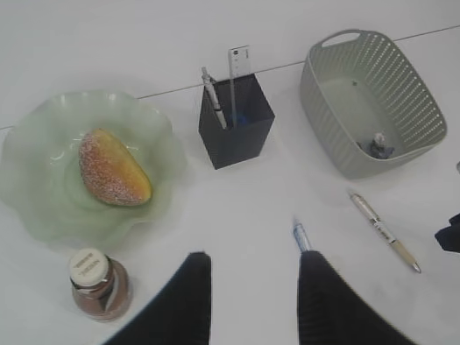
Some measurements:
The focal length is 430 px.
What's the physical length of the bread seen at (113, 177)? 11 cm
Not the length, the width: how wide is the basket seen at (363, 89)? 18 cm
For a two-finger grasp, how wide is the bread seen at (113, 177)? 7 cm
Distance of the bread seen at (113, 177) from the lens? 53 cm
